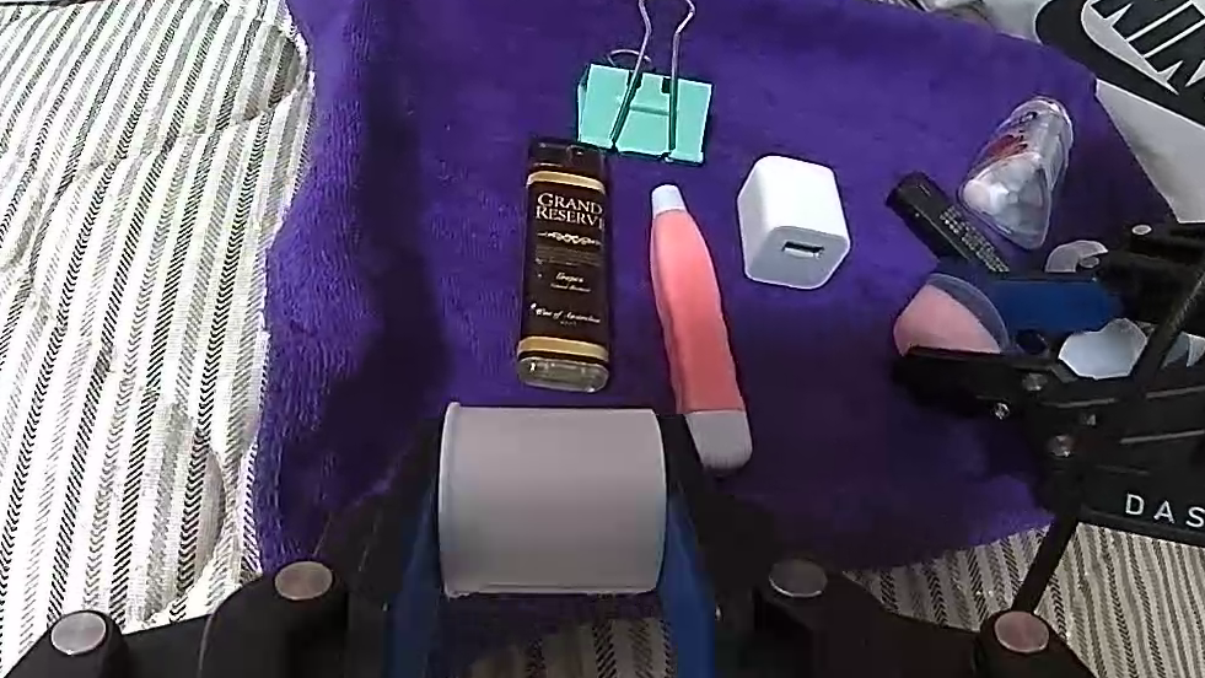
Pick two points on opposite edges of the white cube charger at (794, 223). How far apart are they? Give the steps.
Actual span ≈ 3.9 cm
Edge pixels: (794, 159), (794, 289)
Span in pixels = 289 - 159 = 130 px
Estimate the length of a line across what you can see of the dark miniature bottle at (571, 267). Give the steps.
Actual span ≈ 2.2 cm
Edge pixels: (524, 265), (608, 270)
Span in pixels = √((608 - 524)² + (270 - 265)²) = 84 px
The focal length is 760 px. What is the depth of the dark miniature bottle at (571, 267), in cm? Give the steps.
Distance from the camera = focal length · actual span / span in pixels = 760 · 2.2 / 84 = 19.9 cm
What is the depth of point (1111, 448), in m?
0.125
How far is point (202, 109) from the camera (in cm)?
22.8
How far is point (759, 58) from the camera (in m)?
0.279
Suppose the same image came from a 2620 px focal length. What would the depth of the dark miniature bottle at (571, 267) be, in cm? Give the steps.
Distance from the camera = focal length · actual span / span in pixels = 2620 · 2.2 / 84 = 68.6 cm
